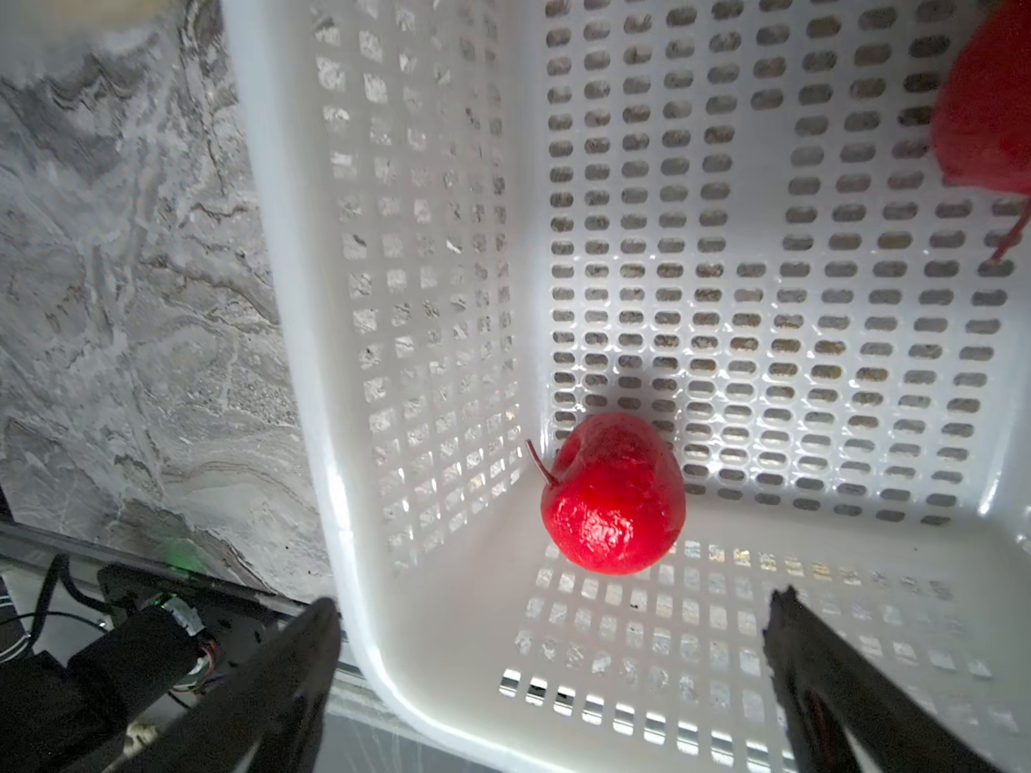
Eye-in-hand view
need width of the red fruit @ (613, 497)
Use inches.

2.2 inches

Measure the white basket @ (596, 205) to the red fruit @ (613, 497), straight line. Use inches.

4.6 inches

